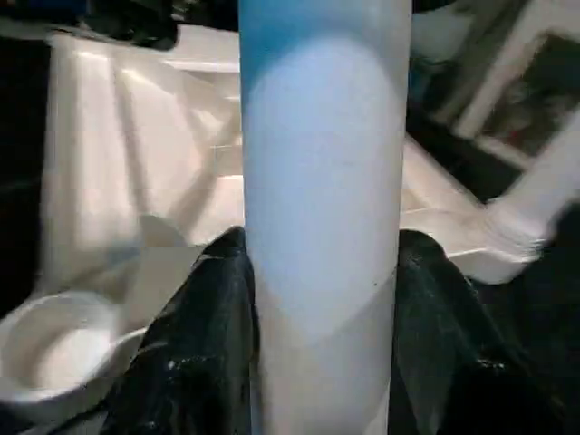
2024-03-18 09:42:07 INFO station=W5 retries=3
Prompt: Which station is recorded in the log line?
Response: W5

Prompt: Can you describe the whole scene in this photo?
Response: A pale cylindrical tube, tinted blue toward the top, stands upright between two black gripper fingers. Behind it is a blurry white plastic structure with a round, open socket at the lower left and another white cylinder at the right. The surroundings are mostly dark.

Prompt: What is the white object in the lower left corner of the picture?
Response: A round, open plastic socket

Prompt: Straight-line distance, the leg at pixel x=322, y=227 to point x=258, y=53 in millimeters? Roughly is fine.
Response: 41mm.

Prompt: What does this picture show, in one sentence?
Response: It shows a black gripper holding a pale cylindrical tube in front of a white plastic structure.

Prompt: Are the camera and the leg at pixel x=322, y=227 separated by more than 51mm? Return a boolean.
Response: True

